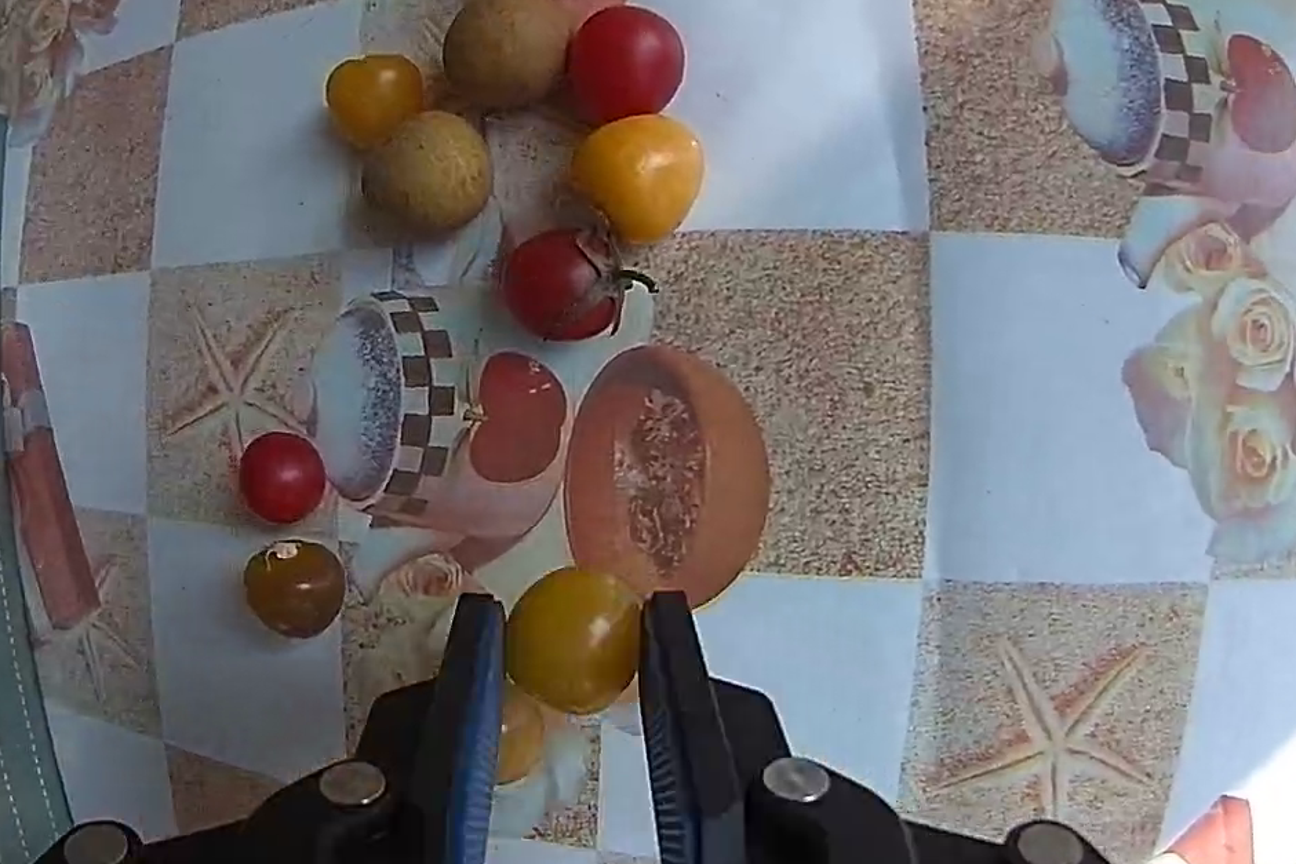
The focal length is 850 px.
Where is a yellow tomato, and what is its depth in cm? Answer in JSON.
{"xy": [571, 641], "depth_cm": 11.4}
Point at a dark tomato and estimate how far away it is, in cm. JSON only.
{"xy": [295, 589], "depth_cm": 16.8}
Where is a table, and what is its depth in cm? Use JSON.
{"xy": [794, 77], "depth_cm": 15.3}
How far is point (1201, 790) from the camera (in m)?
0.125
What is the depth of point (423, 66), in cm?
17.8
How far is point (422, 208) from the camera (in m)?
0.156
